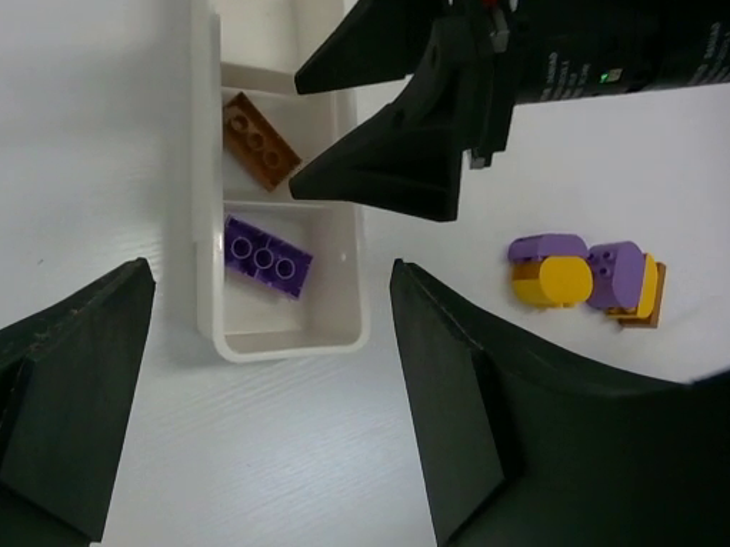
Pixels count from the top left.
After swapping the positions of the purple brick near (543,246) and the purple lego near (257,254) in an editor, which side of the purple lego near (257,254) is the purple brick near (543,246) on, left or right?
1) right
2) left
2
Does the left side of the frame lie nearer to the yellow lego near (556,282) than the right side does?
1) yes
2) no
2
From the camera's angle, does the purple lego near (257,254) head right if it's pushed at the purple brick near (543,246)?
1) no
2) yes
2
